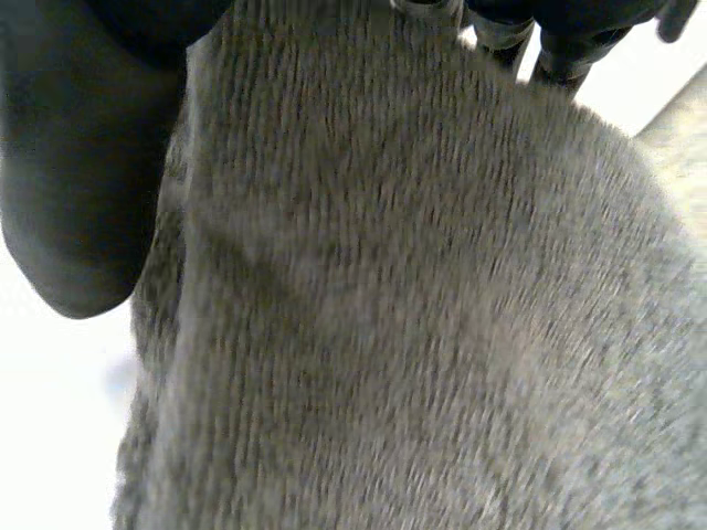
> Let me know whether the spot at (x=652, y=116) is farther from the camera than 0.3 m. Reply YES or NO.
YES.
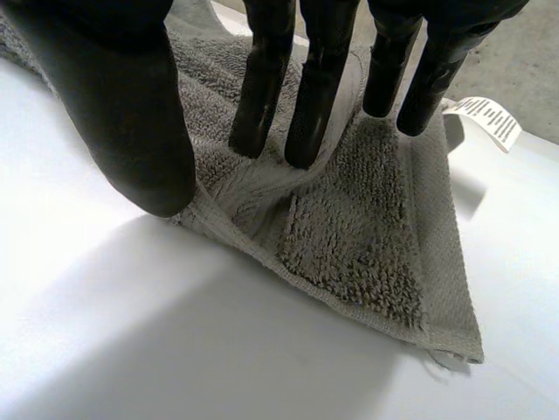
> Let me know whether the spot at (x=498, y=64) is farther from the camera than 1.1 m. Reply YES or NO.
NO.
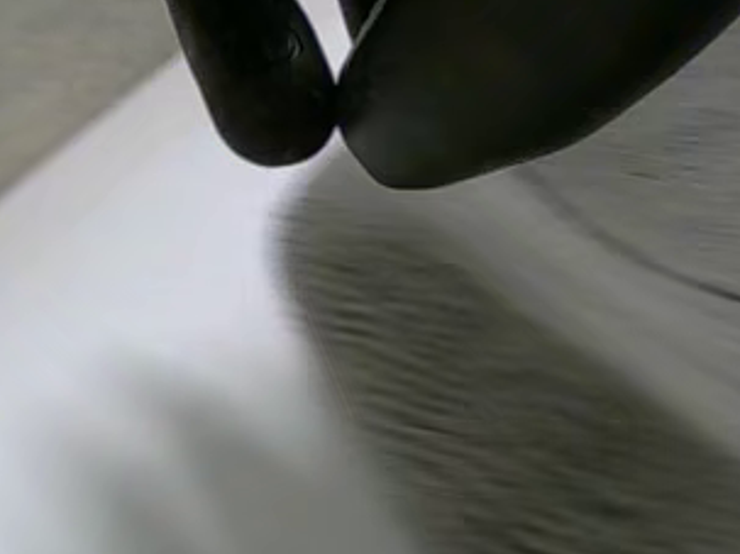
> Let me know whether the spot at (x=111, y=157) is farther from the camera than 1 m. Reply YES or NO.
NO.
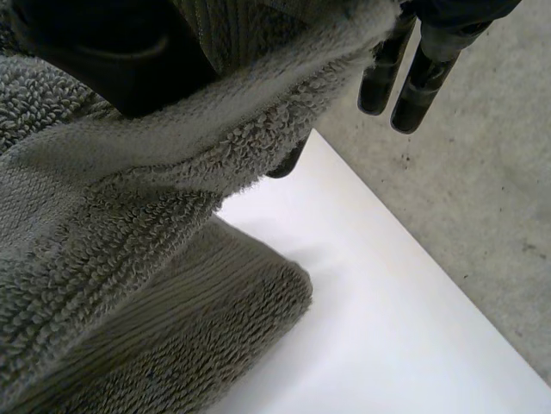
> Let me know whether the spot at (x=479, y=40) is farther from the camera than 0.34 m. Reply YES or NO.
YES.
